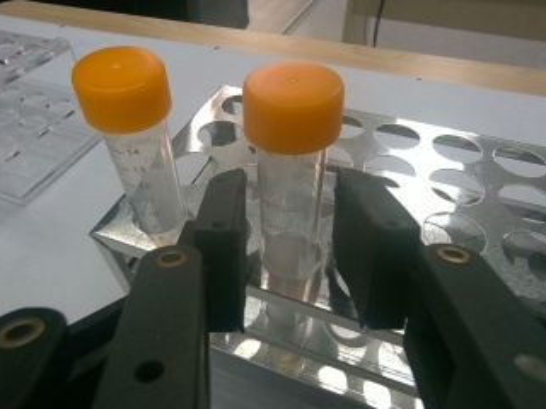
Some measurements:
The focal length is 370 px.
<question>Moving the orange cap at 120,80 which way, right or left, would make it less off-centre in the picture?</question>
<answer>right</answer>
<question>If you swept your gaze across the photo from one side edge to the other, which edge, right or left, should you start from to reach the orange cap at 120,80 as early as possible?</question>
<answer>left</answer>
